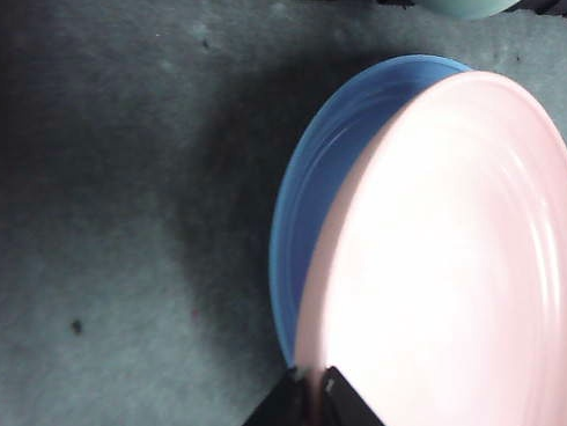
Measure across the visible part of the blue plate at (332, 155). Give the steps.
Actual size ≈ 12.5 cm
Opposite edges: (271, 293), (414, 54)
Apparent size = sqrt((414 - 271)^2 + (293 - 54)^2) = 279 px
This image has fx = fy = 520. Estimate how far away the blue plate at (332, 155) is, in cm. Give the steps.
Depth = focal length * actual size / apparent size = 520 * 12.5 / 279 = 23.3 cm
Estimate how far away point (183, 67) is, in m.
0.213
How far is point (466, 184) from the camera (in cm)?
20.4
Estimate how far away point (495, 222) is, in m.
0.223
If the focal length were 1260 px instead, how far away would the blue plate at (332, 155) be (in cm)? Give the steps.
Depth = focal length * actual size / apparent size = 1260 * 12.5 / 279 = 56.5 cm
